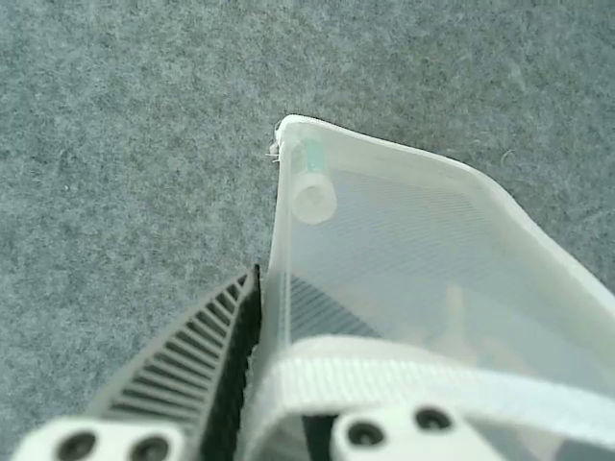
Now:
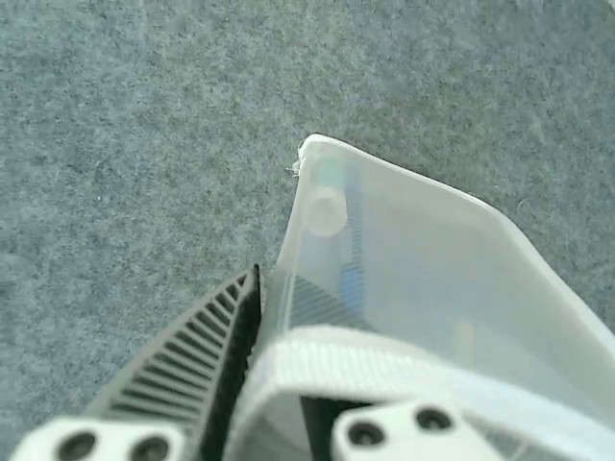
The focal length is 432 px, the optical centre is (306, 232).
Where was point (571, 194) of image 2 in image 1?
[557, 141]
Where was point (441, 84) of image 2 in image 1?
[410, 38]
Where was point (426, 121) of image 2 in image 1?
[397, 79]
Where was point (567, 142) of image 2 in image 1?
[550, 87]
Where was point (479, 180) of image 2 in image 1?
[459, 135]
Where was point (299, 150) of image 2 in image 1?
[267, 121]
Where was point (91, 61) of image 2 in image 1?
[44, 49]
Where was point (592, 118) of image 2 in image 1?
[575, 60]
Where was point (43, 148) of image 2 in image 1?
[4, 142]
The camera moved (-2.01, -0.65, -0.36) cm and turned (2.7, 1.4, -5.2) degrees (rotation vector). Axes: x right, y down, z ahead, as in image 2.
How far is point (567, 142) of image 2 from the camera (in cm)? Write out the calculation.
Match in image 1: (550, 87)
Lens distortion: small
Without the rotation = (550, 87) rotated by (-2.7, -1.4, 5.2) degrees = (544, 133)
Parallax in x = 544 - 567 = -23 px
Pixels from centre = 544 - 306 = 238 px
Depth = (focal length · move right - pixels from centre · move ahead) / parallax = (432 · (-2.01) - 238 · (-0.36)) / (-23) = (-868.32 - (-85.68)) / (-23) = -782.64 / (-23) = 34.0 cm
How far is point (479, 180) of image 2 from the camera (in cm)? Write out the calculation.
Match in image 1: (459, 135)
Lens distortion: small
Without the rotation = (459, 135) rotated by (-2.7, -1.4, 5.2) degrees = (453, 170)
Parallax in x = 453 - 479 = -26 px
Pixels from centre = 453 - 306 = 147 px
Depth = (focal length · move right - pixels from centre · move ahead) / parallax = (432 · (-2.01) - 147 · (-0.36)) / (-26) = (-868.32 - (-52.92)) / (-26) = -815.4 / (-26) = 31.4 cm
